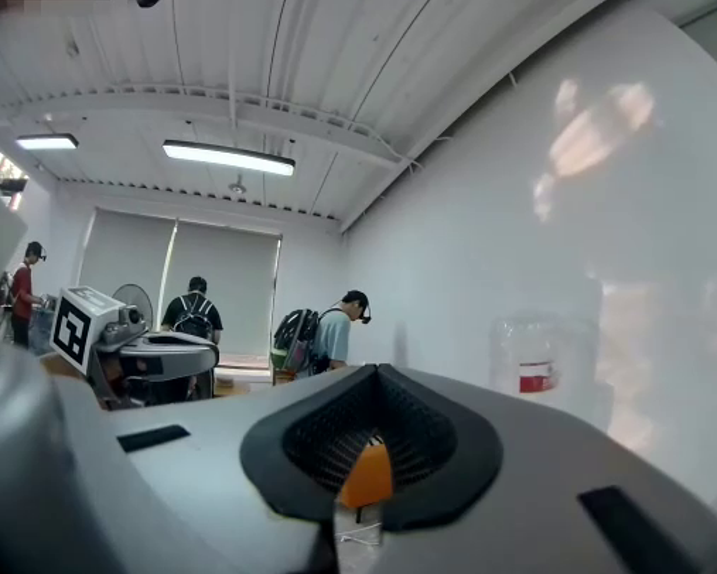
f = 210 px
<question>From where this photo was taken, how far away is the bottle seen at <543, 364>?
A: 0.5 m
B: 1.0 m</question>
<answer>A</answer>
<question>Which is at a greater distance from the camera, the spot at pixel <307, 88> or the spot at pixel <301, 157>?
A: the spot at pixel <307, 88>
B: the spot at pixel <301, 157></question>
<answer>B</answer>
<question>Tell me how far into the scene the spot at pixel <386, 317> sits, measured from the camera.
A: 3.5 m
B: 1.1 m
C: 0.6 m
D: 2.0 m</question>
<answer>D</answer>
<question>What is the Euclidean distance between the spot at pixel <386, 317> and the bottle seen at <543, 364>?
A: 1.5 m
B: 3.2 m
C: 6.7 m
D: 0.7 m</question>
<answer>A</answer>
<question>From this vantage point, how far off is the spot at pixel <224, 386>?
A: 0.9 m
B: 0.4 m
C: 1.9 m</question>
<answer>C</answer>
